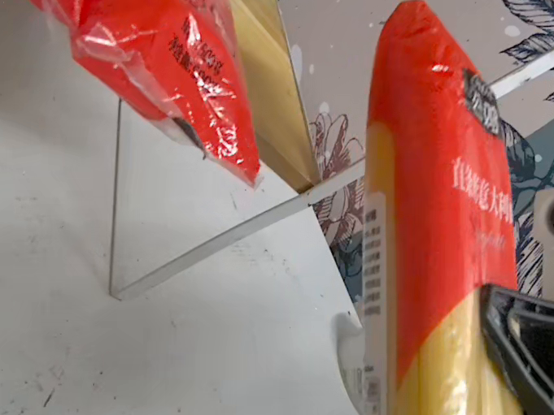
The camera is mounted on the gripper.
Prompt: Is the spot at <258, 317> less than 10 in from the camera? Reply YES or NO.
Response: NO.

Prompt: Could you estimate how much farther the spot at <259, 282> is from the camera than the spot at <498, 304>? I need it in inches. Round it. Leave out the unit.
Response: 14

Prompt: Would the spot at <109, 214> be farther from the viewpoint than the spot at <541, 105>? Reply YES or NO.
Response: NO.

Prompt: Depth to the spot at <483, 271>, please. I need it in inches. Round it. Leave out the unit.
Response: 8

